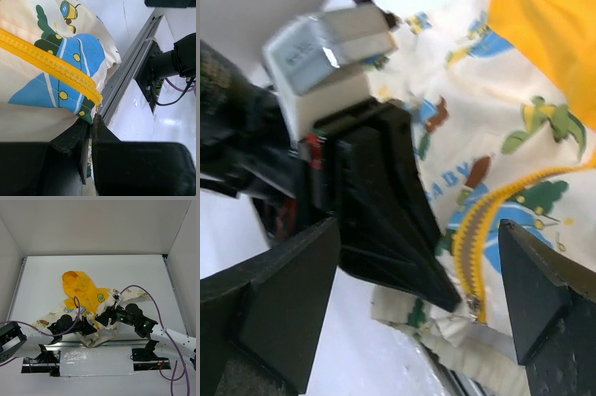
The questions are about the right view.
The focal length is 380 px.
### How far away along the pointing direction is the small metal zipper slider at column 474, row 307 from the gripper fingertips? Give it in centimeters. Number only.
0.5

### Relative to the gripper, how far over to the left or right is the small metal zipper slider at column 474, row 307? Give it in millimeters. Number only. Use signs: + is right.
31

